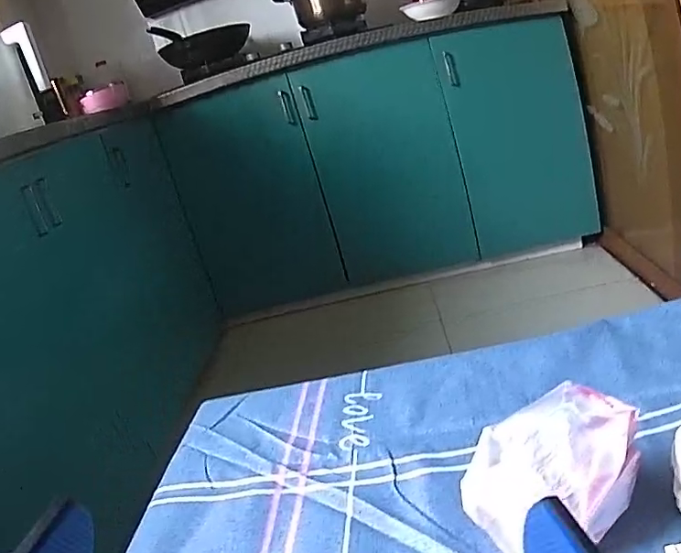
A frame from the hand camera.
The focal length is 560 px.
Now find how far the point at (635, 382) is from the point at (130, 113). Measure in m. 1.42
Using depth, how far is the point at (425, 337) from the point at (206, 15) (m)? 1.41
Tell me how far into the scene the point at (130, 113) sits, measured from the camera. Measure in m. 1.40
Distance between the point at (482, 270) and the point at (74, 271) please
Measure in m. 1.21
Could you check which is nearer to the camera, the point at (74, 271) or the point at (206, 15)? point at (74, 271)
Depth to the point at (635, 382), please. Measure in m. 0.31
